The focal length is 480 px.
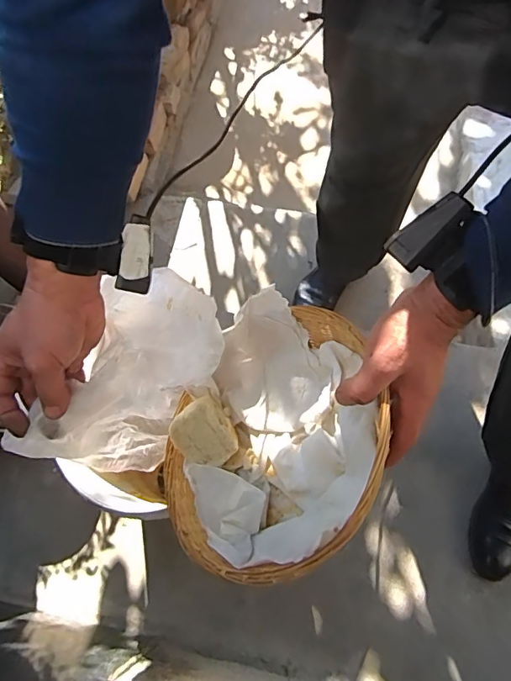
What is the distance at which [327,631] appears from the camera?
0.82 m

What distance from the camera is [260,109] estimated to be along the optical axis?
5.093 feet

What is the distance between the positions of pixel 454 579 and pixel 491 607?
72mm

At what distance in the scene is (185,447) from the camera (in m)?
0.56

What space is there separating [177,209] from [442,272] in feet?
3.65

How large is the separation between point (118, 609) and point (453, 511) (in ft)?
2.07

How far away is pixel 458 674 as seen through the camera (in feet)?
2.56

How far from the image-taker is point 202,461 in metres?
0.57

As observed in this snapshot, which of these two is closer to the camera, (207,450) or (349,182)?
(207,450)

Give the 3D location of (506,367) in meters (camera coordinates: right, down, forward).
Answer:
(0.367, 0.040, 0.702)

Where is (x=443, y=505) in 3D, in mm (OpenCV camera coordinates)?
(346, 304, 884)

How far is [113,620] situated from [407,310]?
789mm

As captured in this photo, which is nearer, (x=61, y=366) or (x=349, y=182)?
(x=61, y=366)

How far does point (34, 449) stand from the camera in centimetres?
47.0

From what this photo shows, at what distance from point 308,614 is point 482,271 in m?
0.72

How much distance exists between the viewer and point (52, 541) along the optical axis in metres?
0.91

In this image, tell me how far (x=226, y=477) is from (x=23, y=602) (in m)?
0.60

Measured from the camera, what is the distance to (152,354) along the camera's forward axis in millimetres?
478

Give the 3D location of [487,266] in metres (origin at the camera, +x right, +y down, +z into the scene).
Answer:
(0.173, -0.055, 0.359)

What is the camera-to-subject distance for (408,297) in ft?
1.35

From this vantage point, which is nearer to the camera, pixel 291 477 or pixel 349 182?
pixel 291 477

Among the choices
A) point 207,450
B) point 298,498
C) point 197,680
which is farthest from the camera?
point 197,680

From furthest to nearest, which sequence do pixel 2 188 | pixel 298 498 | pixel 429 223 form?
pixel 2 188
pixel 298 498
pixel 429 223
